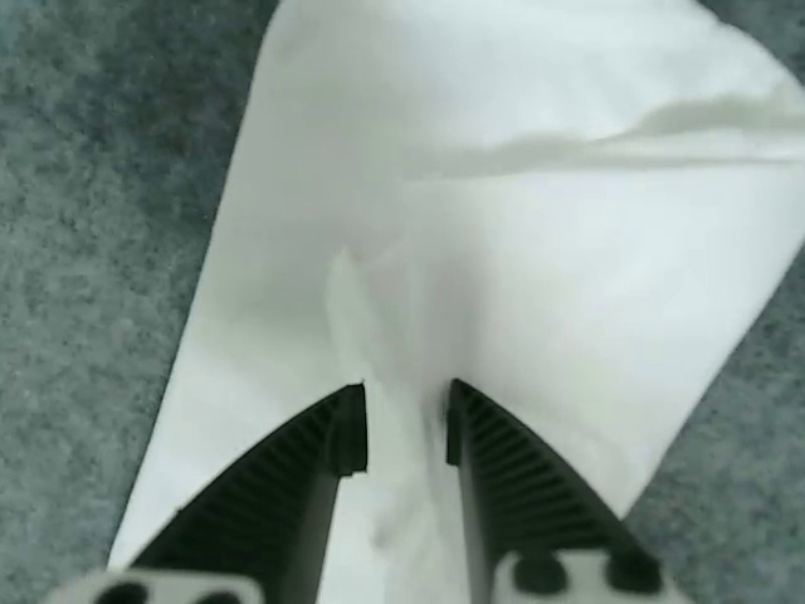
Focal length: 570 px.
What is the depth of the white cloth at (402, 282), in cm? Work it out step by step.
Real size ≈ 12.3 cm
Opposite edges: (215, 227), (713, 375)
Size in pixels = √((713 - 215)² + (375 - 227)²) = 520 px
Depth = focal length × real size / size in pixels = 570 × 12.3 / 520 = 13.5 cm
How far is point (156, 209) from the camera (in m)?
0.131
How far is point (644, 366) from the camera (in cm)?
13.8
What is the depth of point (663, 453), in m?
0.147
